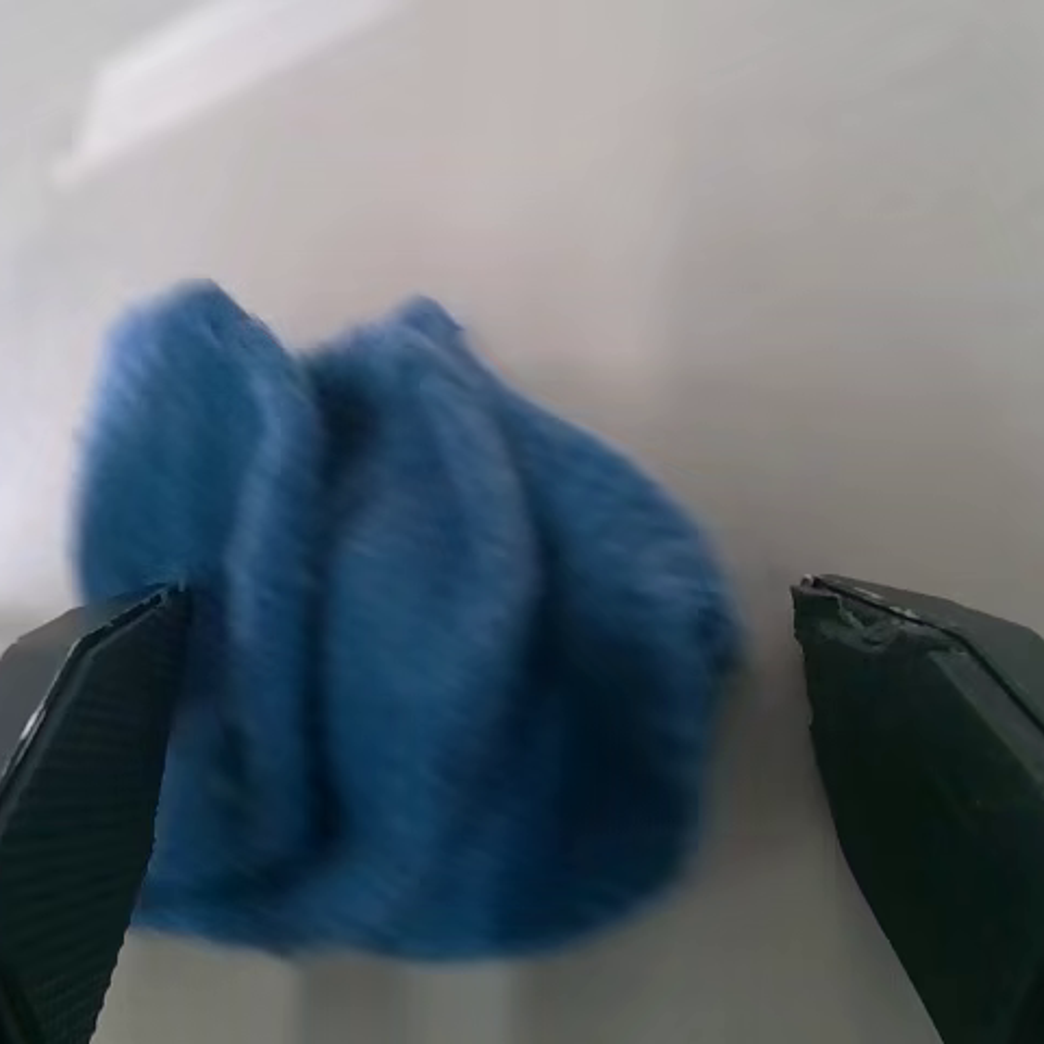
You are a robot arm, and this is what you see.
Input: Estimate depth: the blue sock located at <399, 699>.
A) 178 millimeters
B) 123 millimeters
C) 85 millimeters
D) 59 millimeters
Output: C
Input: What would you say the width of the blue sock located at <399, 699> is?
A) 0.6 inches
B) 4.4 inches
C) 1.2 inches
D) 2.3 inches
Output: D
